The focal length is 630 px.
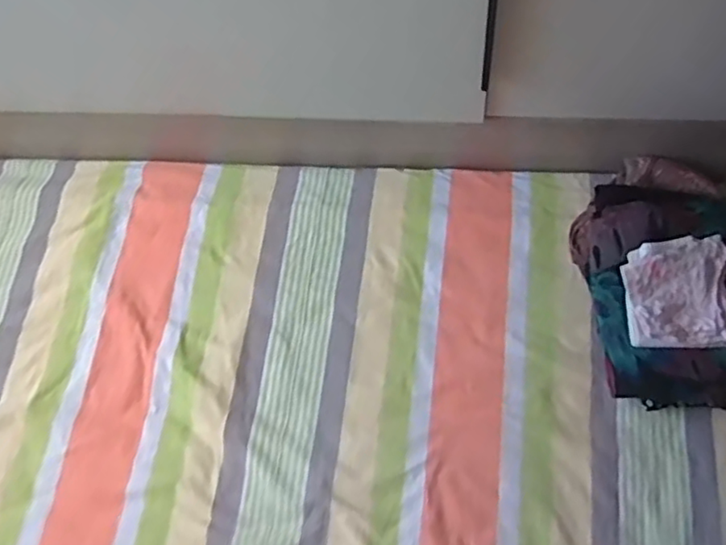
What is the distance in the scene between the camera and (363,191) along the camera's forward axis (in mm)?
1167

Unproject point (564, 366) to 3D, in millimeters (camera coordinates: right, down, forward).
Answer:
(324, 151, 995)

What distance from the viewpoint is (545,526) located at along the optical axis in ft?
3.016

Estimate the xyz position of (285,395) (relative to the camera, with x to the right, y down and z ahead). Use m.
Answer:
(-0.124, 0.198, 1.031)

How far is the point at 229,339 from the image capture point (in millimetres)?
1082

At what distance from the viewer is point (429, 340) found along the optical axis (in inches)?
41.16

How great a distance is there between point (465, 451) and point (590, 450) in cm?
19.0

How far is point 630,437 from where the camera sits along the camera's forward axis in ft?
3.101

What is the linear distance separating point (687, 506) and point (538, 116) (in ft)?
2.105

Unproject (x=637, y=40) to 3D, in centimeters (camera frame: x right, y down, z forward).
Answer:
(38.2, -32.2, 85.3)

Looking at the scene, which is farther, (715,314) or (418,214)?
(418,214)

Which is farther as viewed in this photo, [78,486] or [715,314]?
[78,486]

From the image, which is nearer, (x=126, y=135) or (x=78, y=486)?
(x=78, y=486)

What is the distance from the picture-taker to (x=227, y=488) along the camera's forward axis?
99.3 centimetres

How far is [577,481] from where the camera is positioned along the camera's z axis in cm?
92.9

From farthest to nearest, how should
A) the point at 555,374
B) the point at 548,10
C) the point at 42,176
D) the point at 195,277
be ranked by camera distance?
the point at 42,176, the point at 195,277, the point at 555,374, the point at 548,10

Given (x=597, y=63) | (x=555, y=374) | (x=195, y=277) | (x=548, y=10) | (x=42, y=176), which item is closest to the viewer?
(x=548, y=10)

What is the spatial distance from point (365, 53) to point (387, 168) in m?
0.255

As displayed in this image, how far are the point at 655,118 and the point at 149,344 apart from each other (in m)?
0.918

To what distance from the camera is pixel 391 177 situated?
3.827ft

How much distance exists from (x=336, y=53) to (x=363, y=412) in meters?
0.569

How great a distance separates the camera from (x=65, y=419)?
1.083 m

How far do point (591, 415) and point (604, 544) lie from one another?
18.5 centimetres
